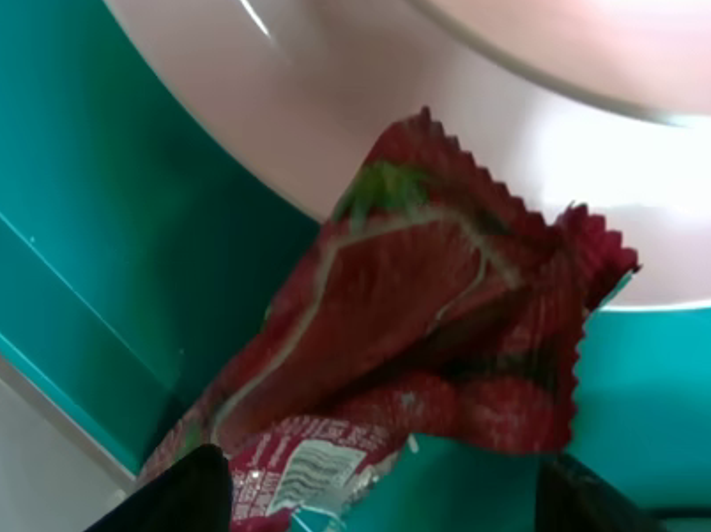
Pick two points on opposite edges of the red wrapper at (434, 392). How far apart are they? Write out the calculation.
Real span ≈ 4.7 cm
Endpoints: (283, 284), (519, 453)
Apparent span = √((519 − 283)² + (453 − 284)²) = 290 px
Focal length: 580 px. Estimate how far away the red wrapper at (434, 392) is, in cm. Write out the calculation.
Depth = focal length × real span / apparent span = 580 × 4.7 / 290 = 9.4 cm
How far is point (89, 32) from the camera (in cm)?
11.3
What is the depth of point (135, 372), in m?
0.15
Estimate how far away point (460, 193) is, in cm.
8.3
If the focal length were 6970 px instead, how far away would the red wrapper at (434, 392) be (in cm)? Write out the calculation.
Depth = focal length × real span / apparent span = 6970 × 4.7 / 290 = 113.0 cm
